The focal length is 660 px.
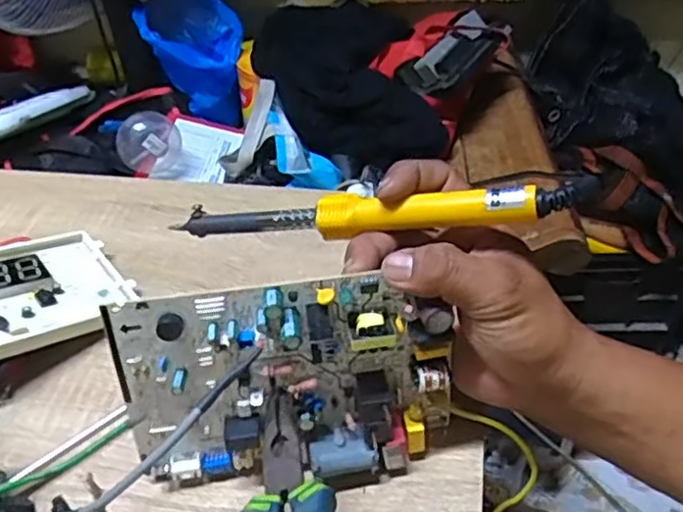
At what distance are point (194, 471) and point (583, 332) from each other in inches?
8.84

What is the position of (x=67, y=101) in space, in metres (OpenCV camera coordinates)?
(-0.469, -0.270, 1.153)

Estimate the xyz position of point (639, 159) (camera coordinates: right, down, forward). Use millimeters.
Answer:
(505, -164, 1066)

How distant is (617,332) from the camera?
48.40 inches

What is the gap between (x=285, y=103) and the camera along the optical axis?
38.82 inches

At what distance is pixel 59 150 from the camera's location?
1089mm

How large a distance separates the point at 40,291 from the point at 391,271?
0.868 feet

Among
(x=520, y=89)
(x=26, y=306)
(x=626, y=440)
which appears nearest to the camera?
(x=626, y=440)

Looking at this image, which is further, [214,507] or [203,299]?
[214,507]

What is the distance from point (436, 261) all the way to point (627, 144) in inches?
35.90

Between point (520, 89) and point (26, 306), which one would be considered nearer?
point (26, 306)

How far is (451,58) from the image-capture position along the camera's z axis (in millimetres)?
984

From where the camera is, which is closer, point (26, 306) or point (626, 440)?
point (626, 440)

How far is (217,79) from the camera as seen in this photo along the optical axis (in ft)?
3.790

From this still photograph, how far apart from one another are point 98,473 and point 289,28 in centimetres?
86.4

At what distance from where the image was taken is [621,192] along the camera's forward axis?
1064 millimetres

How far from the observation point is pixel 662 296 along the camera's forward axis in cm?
115.7

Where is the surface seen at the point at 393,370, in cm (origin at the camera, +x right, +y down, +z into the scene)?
(3.0, 6.2, 36.7)

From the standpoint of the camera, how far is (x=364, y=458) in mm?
366

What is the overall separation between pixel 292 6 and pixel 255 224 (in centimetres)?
91.3

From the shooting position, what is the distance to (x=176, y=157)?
1067mm

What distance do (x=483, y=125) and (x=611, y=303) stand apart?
1.380 feet

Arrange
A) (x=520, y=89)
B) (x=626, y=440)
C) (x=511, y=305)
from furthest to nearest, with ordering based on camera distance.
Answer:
(x=520, y=89) → (x=626, y=440) → (x=511, y=305)
